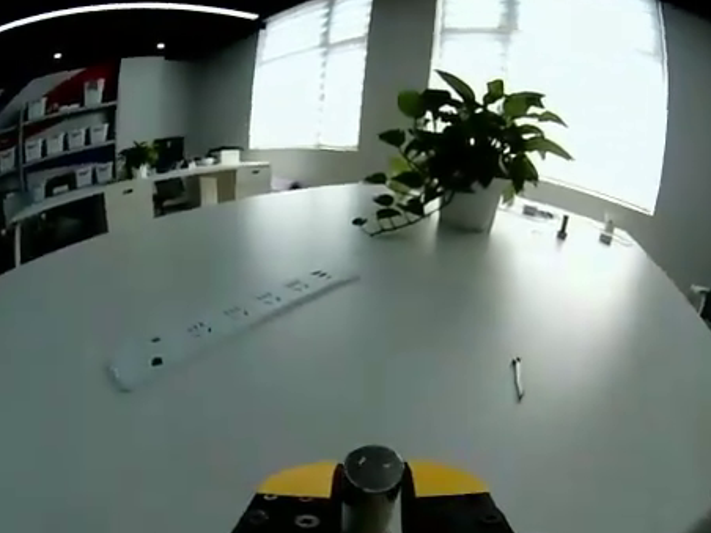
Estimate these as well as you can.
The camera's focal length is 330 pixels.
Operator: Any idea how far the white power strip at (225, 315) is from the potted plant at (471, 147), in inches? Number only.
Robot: 22
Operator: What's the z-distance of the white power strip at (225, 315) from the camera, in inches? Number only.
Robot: 12
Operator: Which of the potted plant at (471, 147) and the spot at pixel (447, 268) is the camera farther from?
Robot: potted plant at (471, 147)
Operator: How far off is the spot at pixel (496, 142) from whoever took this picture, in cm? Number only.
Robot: 63
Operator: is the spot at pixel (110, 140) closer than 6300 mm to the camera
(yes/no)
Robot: Yes
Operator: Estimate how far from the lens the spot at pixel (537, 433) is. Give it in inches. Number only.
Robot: 7
